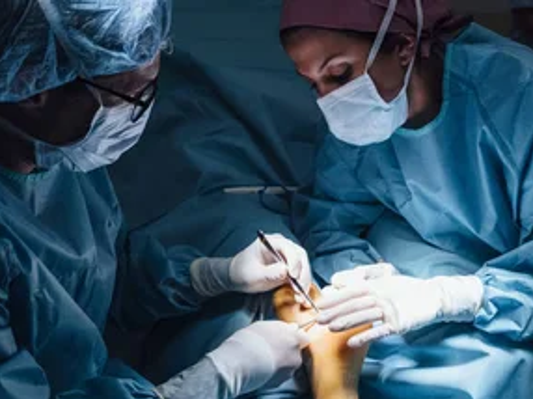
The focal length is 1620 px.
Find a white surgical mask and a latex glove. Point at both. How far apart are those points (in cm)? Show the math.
White surgical mask: at (94, 142), depth ≈ 206.6 cm
Latex glove: at (396, 302), depth ≈ 227.5 cm
Gap across the image ≈ 43.4 cm
Depth gap = 227.5 − 206.6 = 20.9 cm
Total distance = √(gap across the image² + depth gap²) = √(43.4² + 20.9²) = 48.2 cm
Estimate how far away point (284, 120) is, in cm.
289.0
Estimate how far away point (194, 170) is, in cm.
279.4
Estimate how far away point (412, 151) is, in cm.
243.3
